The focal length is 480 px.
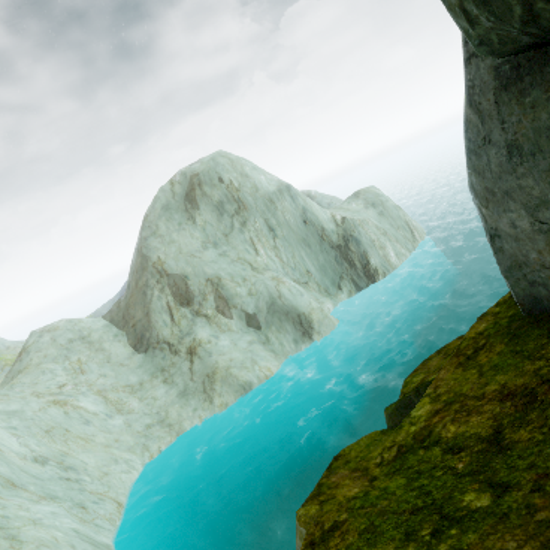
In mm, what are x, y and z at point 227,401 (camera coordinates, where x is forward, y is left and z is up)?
(25708, 2612, -7088)

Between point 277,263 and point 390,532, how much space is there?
30879mm

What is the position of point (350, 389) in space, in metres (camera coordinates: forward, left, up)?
(28.11, -4.57, -7.03)

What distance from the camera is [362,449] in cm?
574

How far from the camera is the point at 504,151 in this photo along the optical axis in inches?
199

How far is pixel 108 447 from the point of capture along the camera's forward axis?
75.1ft

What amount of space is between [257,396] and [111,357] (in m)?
10.1

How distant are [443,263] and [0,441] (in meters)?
36.5

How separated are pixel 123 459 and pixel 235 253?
1597 cm

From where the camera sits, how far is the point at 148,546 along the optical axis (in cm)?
1800

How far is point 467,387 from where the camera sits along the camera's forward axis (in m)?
5.25

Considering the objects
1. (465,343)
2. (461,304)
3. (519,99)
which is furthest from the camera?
(461,304)

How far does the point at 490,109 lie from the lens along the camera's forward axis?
5.05m

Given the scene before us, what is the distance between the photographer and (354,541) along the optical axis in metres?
3.98

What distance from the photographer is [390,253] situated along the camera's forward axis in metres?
38.8

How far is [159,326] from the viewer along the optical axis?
3020 cm

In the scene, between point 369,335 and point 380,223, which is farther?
point 380,223

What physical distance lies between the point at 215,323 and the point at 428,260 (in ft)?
69.5

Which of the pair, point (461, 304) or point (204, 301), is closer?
point (204, 301)

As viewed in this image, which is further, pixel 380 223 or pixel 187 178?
pixel 380 223

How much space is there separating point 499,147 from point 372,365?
1082 inches

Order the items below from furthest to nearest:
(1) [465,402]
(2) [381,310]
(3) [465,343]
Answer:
(2) [381,310], (3) [465,343], (1) [465,402]

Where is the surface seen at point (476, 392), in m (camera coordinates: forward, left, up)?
(5.05, -2.20, -1.30)
